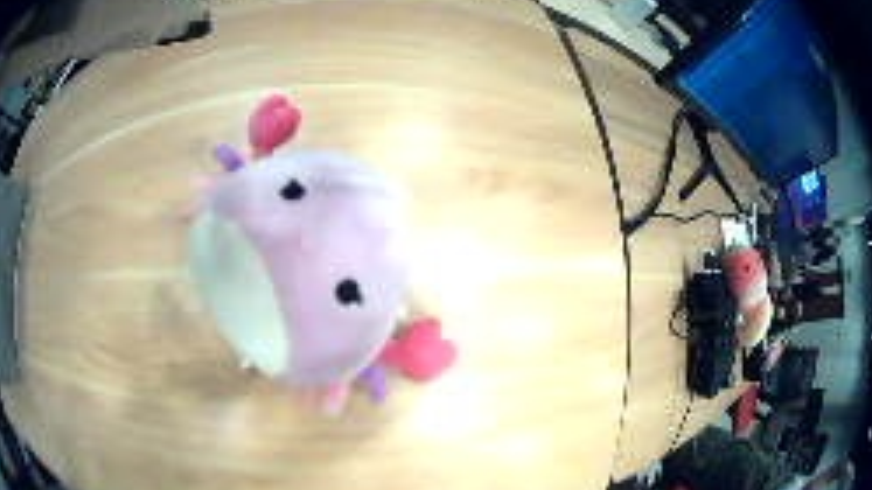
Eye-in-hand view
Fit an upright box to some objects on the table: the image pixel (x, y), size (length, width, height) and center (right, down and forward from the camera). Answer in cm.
1. pink axolotl plush toy: [295, 257], [15.9, 10.2, 9.1], [-6.6, 0.0, 13.0] cm

